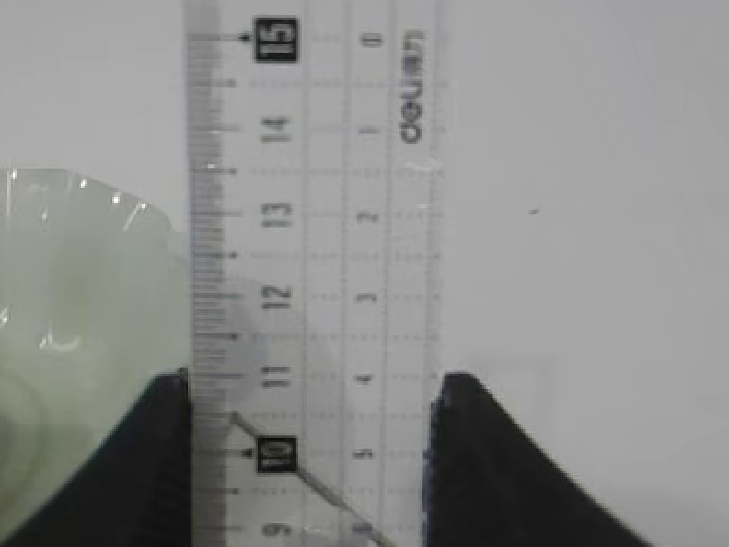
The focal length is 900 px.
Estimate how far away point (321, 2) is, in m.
0.10
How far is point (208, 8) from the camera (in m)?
0.11
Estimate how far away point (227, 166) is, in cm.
10.9
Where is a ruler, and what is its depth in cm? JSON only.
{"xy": [315, 94], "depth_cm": 10.7}
